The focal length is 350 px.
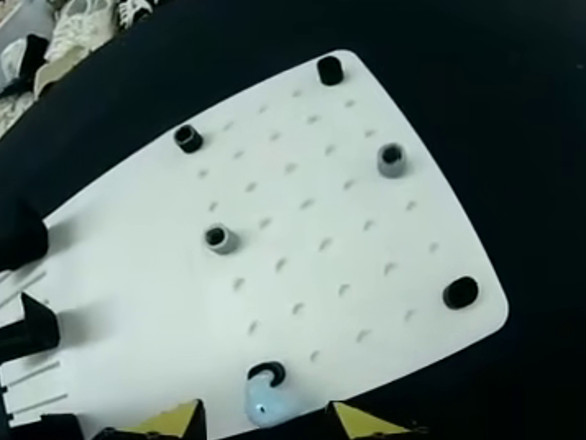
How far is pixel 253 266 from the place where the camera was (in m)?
0.14

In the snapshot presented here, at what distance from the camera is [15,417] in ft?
0.49

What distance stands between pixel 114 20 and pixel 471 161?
866 mm

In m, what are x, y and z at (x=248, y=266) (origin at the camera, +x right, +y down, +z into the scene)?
(-0.019, 0.020, 0.145)

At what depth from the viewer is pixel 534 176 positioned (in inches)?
5.34

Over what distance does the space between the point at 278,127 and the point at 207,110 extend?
4.5cm

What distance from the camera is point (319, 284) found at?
13.6 centimetres

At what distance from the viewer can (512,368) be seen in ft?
0.36

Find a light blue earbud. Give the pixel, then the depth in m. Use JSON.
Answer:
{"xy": [263, 398], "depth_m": 0.097}

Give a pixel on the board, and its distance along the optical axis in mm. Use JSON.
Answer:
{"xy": [293, 258], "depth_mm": 142}

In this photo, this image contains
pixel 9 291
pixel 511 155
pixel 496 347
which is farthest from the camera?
pixel 9 291

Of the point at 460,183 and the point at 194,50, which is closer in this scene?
the point at 460,183

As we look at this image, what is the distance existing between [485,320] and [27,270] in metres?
0.26

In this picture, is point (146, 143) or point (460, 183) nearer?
point (460, 183)

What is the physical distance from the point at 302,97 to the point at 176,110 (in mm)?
81

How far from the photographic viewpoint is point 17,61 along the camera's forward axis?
24.23 inches

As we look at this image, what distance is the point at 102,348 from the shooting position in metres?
0.15

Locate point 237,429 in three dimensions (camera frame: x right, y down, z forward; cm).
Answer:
(-2.2, 8.6, 12.3)

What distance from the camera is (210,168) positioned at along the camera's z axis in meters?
0.17
